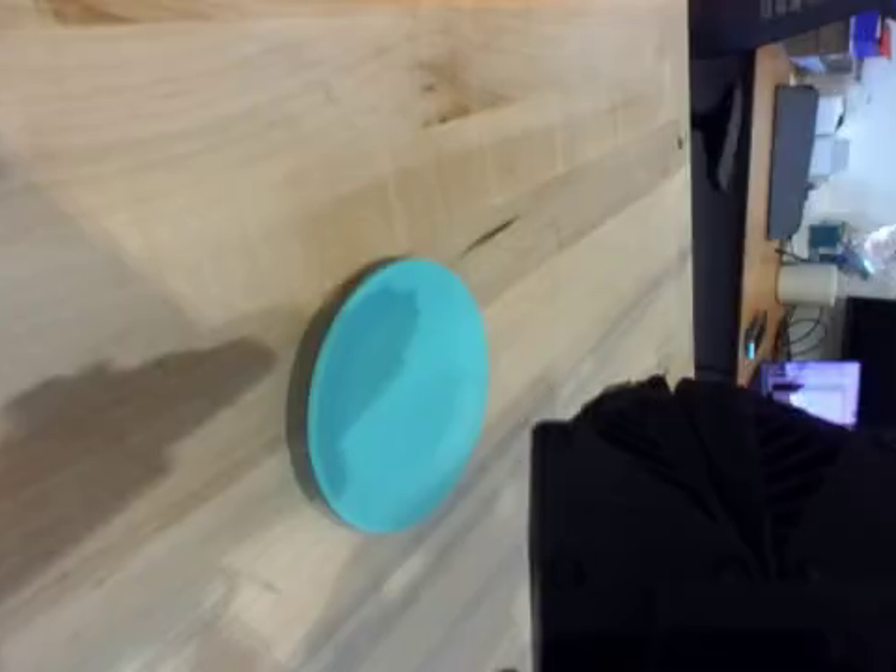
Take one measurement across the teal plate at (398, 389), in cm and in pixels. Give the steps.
True span: about 11.2 cm
Edges: (371, 530), (425, 259)
Span in the image = sqrt((425 - 371)^2 + (530 - 259)^2) = 276 px
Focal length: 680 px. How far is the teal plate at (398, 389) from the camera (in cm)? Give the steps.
Depth = focal length * true span / span in the image = 680 * 11.2 / 276 = 27.6 cm
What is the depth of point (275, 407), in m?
0.232
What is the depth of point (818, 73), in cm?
189.6
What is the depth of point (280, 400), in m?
0.233
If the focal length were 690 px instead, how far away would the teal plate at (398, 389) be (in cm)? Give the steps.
Depth = focal length * true span / span in the image = 690 * 11.2 / 276 = 28.0 cm
